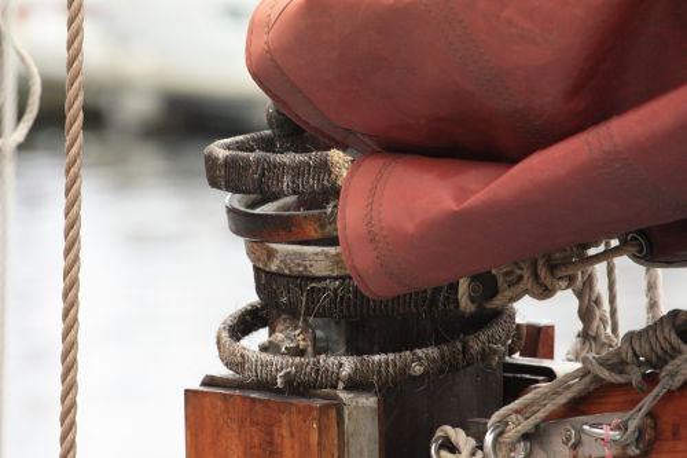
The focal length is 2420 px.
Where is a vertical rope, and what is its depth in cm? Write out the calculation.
Location: (612, 293)
Edge pixels: (607, 241), (618, 340)
Size in pixels = √((618 − 607)² + (340 − 241)²) = 100 px
True size ≈ 9.0 cm
Depth = focal length × true size / size in pixels = 2420 × 9.0 / 100 = 217.8 cm
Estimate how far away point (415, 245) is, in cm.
153.7
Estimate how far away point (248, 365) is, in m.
1.80
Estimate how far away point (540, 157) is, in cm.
148.4
